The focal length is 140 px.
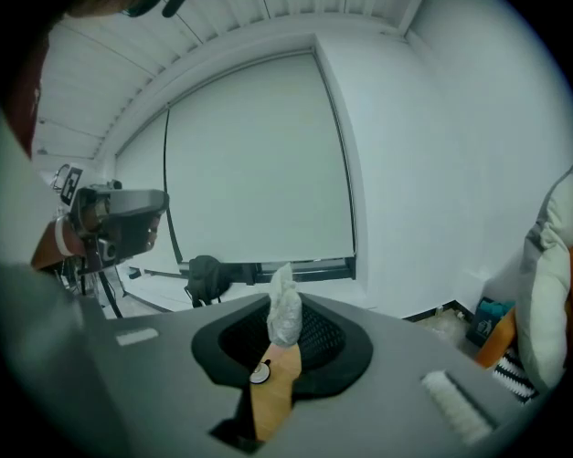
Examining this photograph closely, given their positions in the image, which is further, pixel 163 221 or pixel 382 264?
pixel 163 221

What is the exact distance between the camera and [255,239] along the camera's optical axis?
1.052 metres

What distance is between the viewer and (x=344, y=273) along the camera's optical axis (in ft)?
3.594

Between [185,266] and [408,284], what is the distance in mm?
1986

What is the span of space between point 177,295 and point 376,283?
6.012 ft

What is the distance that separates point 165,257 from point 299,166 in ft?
5.741

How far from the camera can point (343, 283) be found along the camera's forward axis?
1.006 metres

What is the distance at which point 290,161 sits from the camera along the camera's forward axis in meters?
0.919

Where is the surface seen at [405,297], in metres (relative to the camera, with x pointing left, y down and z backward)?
(-0.835, 0.491, -0.736)

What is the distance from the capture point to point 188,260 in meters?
1.226

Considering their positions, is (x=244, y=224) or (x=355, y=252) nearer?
(x=355, y=252)

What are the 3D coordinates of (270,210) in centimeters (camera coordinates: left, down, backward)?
(11.3, -13.7, -99.4)

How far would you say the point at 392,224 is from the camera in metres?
0.691

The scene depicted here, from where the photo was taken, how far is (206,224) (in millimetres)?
1116

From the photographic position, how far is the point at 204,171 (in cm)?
104.3

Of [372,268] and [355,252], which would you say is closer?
[372,268]

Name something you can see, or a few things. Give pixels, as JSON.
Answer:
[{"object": "tea bag", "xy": [284, 309]}]

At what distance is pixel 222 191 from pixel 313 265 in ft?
3.332
